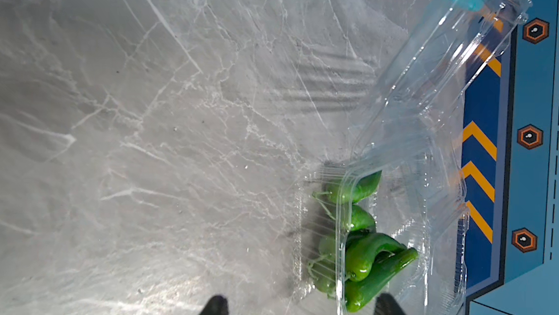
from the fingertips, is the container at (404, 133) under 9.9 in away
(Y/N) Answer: N.
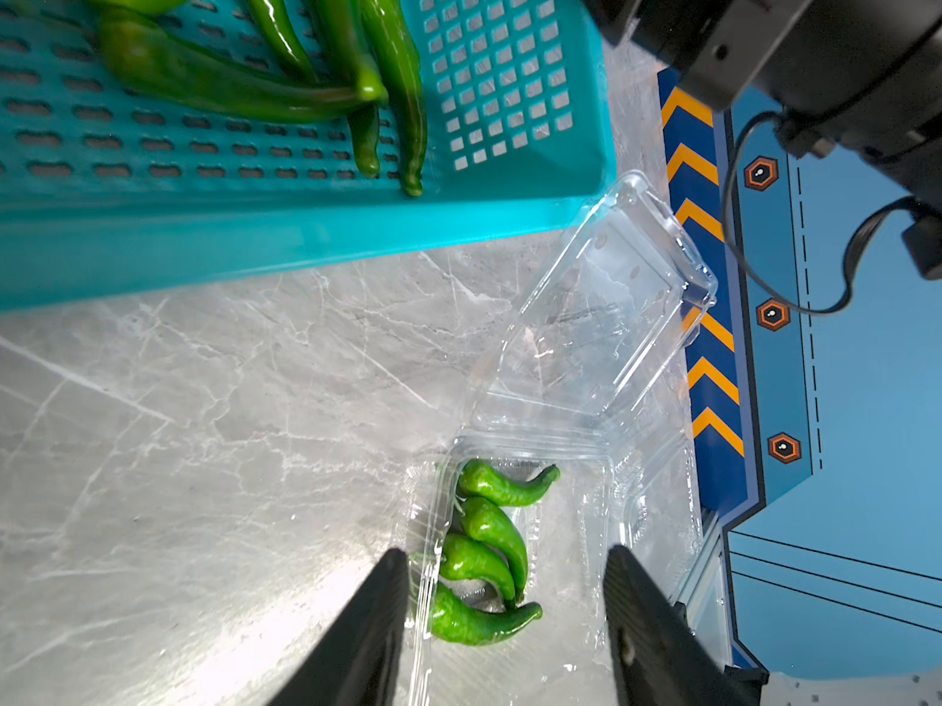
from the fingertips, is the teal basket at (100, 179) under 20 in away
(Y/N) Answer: Y.
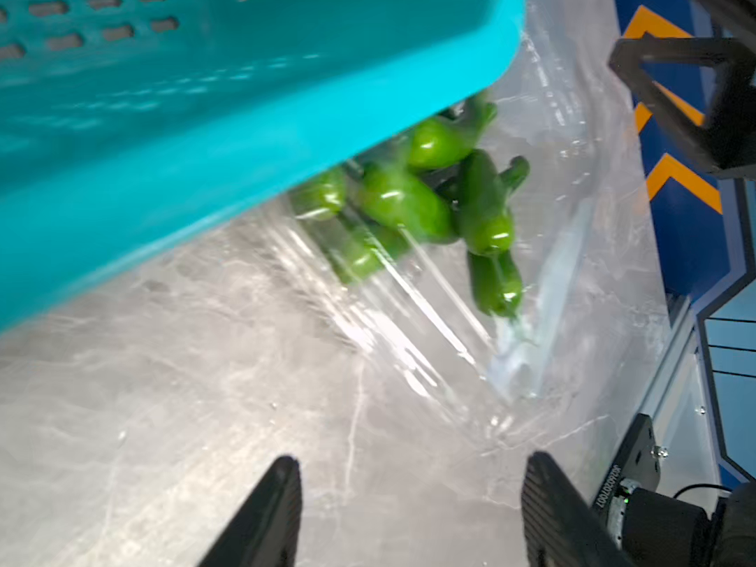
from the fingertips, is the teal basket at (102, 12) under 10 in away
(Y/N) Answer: Y.
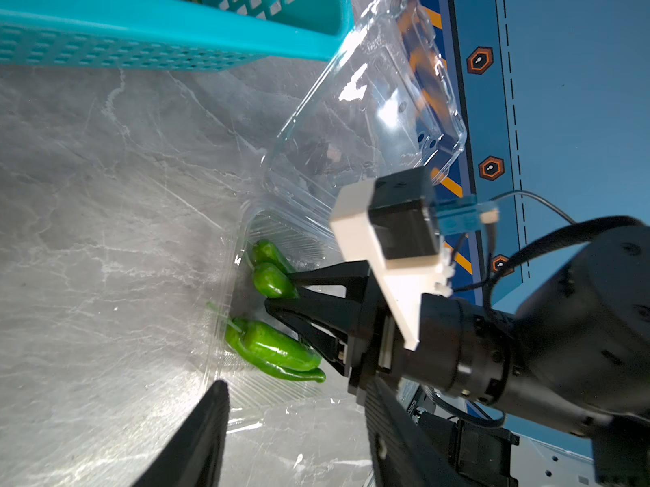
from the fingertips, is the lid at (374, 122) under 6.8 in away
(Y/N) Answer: N.
